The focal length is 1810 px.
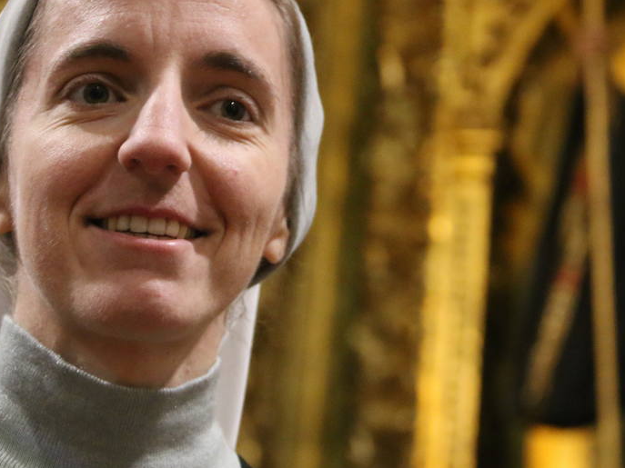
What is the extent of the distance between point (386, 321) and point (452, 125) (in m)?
0.57

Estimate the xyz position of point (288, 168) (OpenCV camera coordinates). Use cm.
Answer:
(-2, -5, 150)

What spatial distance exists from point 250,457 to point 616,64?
157 cm

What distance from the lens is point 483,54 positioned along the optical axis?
16.6 feet

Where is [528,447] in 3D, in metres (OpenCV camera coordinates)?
(0.58, 0.58, 4.87)

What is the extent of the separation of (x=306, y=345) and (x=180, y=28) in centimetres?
370

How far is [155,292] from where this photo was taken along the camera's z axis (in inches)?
51.0

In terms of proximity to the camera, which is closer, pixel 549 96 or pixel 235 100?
pixel 235 100

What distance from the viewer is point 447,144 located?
196 inches

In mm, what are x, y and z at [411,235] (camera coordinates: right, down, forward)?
(271, 5, 4936)

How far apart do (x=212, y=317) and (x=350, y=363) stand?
3648 mm

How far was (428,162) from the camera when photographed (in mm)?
4975

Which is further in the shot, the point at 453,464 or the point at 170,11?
the point at 453,464

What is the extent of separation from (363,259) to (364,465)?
583mm

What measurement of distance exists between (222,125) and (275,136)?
0.06 meters

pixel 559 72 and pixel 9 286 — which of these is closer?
pixel 9 286

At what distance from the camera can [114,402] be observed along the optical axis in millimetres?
1337

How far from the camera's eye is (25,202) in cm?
135

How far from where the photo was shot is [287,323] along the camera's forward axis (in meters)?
5.01

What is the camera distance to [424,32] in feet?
16.8

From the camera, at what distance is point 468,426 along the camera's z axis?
474cm
